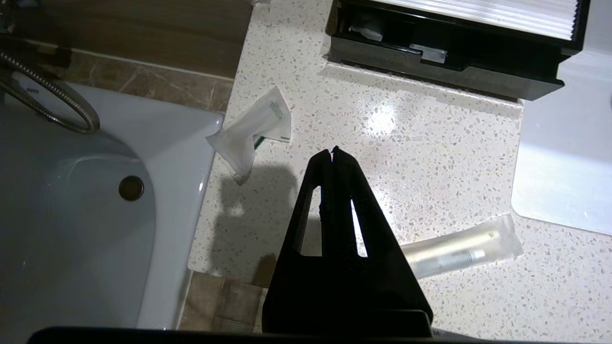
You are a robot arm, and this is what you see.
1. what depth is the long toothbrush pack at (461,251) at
309 mm or so.
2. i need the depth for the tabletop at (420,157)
It's 327 mm away.
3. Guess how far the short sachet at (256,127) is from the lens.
309 mm, roughly.
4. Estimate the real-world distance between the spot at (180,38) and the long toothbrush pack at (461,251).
Around 480 mm.
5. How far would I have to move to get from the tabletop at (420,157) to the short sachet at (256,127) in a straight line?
Somewhere around 173 mm.
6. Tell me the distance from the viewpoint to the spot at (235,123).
Estimated at 333 mm.
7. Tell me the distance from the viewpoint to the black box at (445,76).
Roughly 311 mm from the viewpoint.
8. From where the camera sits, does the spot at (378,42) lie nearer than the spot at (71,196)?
yep
